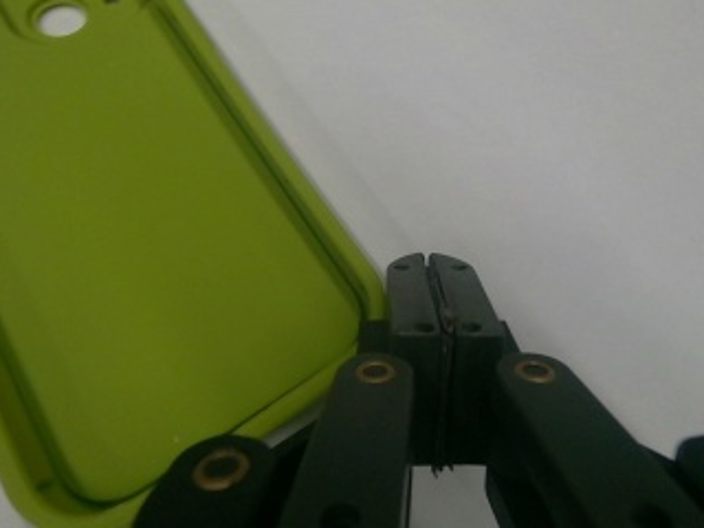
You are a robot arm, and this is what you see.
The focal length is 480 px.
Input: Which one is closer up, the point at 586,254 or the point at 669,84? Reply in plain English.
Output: The nearer one is the point at 586,254.
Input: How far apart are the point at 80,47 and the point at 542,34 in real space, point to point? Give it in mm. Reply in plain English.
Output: I'd say 131 mm.
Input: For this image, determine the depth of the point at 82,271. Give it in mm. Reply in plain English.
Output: The point at 82,271 sits about 98 mm away.
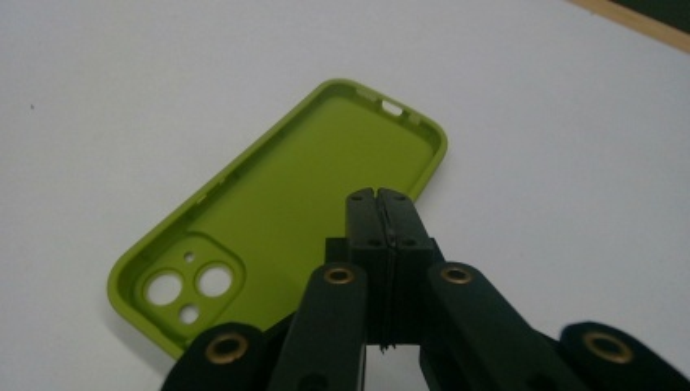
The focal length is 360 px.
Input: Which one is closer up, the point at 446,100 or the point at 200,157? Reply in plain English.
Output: The nearer one is the point at 200,157.
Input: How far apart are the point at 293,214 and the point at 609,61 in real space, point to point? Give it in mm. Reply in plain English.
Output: I'd say 269 mm.
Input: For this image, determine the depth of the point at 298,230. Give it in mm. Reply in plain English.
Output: The point at 298,230 sits about 151 mm away.
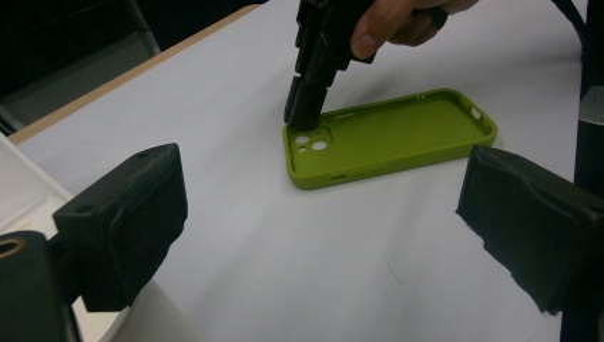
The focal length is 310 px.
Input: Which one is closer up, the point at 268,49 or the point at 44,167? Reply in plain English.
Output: The nearer one is the point at 44,167.
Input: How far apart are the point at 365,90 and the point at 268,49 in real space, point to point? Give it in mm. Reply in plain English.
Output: I'd say 191 mm.
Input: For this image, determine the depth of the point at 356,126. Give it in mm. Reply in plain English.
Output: The point at 356,126 sits about 267 mm away.
